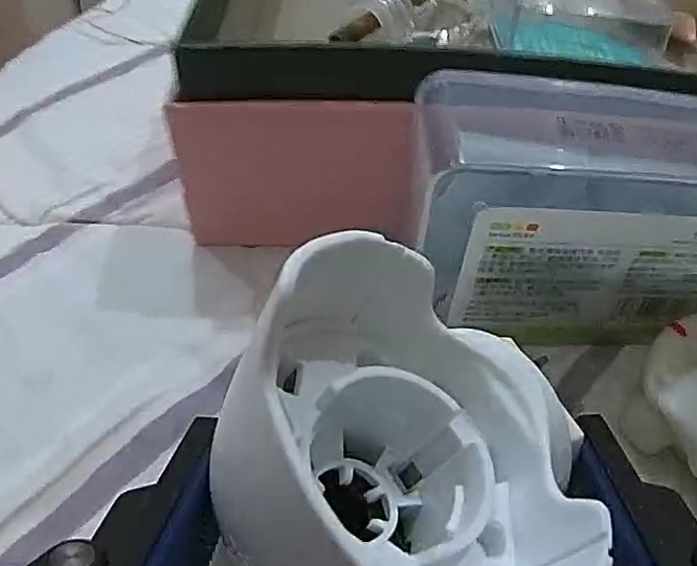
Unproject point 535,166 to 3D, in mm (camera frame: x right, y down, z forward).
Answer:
(33, -21, 111)

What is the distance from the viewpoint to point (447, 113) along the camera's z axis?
0.386 feet

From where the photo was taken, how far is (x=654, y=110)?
0.396 feet

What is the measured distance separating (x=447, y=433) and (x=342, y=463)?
1.6 cm

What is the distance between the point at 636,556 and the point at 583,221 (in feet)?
0.212

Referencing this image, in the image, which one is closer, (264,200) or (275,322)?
(275,322)

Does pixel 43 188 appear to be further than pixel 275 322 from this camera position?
Yes

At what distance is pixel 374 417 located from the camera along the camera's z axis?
9.0 cm

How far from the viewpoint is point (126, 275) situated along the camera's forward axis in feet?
0.526

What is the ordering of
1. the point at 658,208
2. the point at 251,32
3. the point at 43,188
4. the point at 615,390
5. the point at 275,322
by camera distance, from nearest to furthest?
the point at 275,322, the point at 658,208, the point at 615,390, the point at 43,188, the point at 251,32

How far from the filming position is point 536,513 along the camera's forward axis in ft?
0.265

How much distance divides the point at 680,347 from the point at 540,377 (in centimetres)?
5.3

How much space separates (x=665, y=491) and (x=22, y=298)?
0.152m

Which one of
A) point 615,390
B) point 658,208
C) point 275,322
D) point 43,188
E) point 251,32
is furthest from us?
point 251,32

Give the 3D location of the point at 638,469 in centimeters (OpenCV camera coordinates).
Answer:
(6.4, 4.2, 13.0)

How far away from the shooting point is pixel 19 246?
0.543ft

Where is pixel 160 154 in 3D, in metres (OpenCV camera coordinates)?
(-0.058, -0.039, 0.191)

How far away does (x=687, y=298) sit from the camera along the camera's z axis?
0.450ft

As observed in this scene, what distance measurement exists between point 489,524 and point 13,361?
0.389 feet

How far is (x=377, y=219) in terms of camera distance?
163 millimetres

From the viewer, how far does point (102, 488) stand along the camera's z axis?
4.90 inches

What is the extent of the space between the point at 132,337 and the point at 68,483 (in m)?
0.039

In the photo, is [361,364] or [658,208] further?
[658,208]
